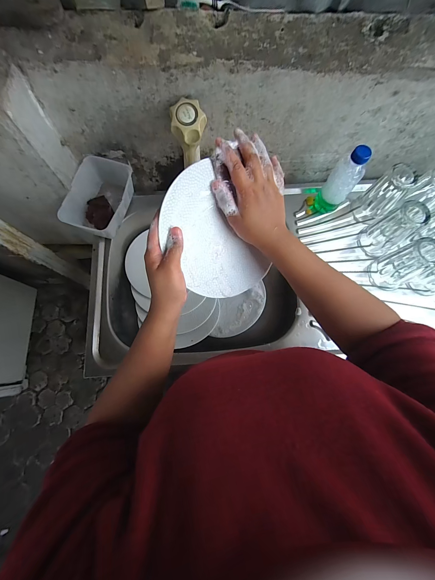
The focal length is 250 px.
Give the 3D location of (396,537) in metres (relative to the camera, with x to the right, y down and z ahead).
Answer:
(0.103, 0.143, 0.146)

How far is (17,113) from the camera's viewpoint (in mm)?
389

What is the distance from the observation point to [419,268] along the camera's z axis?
485 millimetres

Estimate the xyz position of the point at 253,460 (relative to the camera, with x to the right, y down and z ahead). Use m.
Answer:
(0.027, 0.130, 0.193)

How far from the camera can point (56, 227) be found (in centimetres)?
67.7

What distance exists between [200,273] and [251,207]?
12.2 cm

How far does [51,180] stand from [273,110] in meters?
0.451

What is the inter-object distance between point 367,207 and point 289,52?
13.42 inches

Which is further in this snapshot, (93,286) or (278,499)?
(93,286)

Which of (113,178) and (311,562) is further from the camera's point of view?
(113,178)

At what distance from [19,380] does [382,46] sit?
1699 millimetres

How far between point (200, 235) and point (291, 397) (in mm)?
254

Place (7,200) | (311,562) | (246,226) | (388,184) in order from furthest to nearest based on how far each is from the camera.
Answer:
(7,200) > (388,184) > (246,226) > (311,562)

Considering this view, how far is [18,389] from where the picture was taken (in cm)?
122.9

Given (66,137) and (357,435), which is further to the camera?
(66,137)

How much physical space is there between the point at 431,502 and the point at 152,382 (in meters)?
0.286

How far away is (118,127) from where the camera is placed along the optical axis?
0.500 m

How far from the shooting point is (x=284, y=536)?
0.157 metres

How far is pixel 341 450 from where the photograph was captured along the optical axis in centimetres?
19.0

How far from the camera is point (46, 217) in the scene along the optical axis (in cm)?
63.7

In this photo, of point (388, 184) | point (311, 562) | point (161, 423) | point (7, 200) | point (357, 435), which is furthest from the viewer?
point (7, 200)

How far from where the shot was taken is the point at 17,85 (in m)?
0.392

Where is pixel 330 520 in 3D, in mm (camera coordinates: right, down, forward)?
(72, 145, 160)
